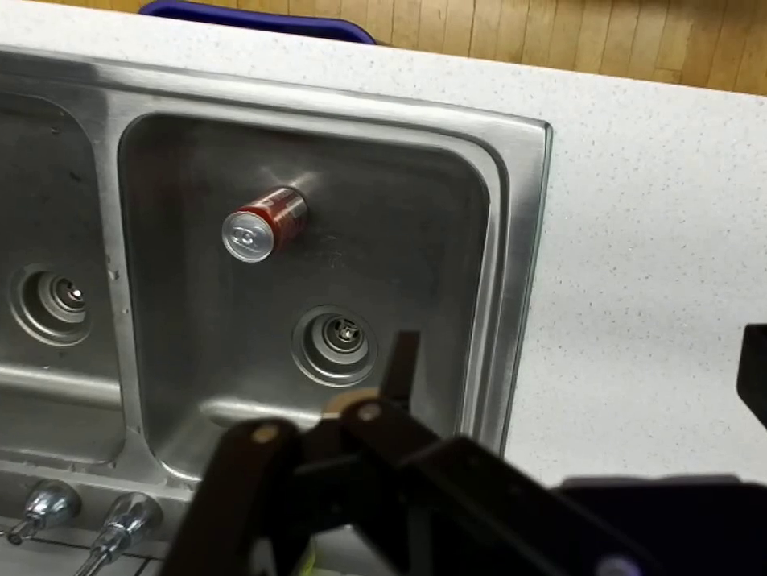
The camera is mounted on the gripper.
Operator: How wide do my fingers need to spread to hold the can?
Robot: ~2.1 inches
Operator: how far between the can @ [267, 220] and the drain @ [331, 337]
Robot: ~9.2 inches
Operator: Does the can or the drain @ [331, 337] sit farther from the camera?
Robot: The drain
